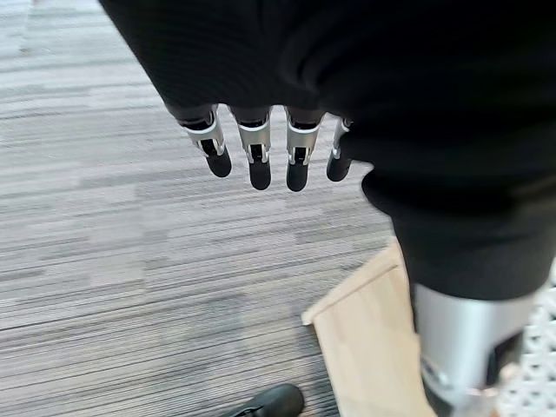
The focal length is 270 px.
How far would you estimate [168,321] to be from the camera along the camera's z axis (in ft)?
1.699

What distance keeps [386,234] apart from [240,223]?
0.341 metres

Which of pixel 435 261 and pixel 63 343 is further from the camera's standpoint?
pixel 63 343

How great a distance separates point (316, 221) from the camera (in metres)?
0.634

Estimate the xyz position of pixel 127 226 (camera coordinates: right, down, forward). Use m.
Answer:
(-0.335, 0.005, 0.582)

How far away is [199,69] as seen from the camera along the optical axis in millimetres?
72

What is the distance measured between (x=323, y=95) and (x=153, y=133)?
73.1cm

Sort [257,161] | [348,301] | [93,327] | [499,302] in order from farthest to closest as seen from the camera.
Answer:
[93,327] → [348,301] → [257,161] → [499,302]

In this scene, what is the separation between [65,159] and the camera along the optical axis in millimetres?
632

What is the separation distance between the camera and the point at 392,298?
0.974 ft

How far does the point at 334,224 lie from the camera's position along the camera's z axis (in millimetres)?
636

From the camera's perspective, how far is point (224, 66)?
0.070m

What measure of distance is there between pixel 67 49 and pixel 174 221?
2.032 feet

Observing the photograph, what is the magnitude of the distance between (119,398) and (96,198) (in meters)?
0.401

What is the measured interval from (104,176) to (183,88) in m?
0.669

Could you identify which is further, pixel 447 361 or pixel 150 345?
pixel 150 345

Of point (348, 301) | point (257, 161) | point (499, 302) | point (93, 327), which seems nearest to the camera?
point (499, 302)

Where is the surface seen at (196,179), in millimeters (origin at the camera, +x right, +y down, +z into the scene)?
(-207, -106, 644)

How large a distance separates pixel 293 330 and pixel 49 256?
0.505 m

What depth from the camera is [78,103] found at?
692mm

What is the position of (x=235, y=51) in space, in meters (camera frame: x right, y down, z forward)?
(-0.011, -0.041, 0.065)

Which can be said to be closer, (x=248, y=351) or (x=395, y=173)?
(x=395, y=173)

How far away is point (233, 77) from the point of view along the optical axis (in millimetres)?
74
